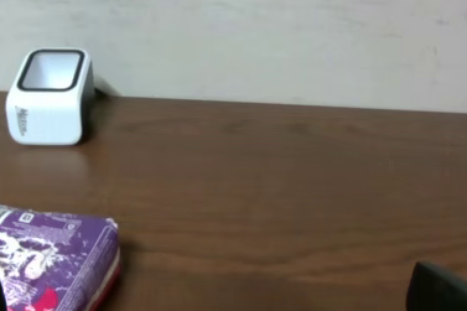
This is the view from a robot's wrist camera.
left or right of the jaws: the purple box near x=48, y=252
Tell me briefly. The purple box? left.
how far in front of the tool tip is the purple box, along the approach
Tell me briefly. 133 millimeters in the pointing direction.
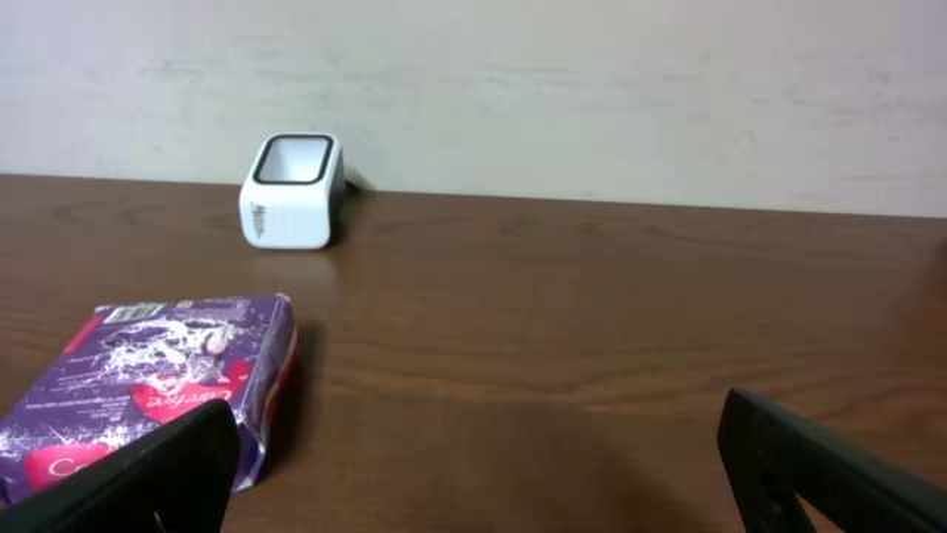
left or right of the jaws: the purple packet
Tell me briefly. The purple packet? left.
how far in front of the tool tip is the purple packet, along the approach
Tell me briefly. 146 millimeters in the pointing direction.
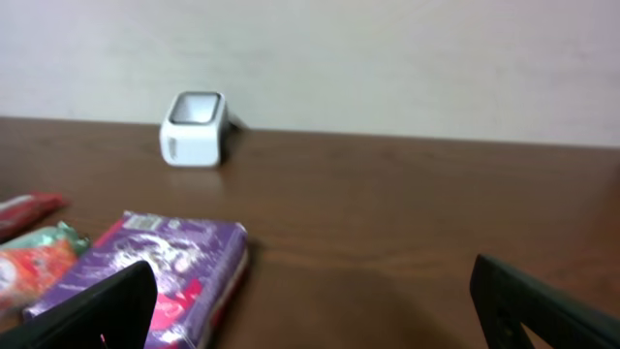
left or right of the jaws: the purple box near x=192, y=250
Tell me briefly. The purple box? left.
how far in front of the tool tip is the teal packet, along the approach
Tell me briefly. 175 millimeters in the pointing direction.
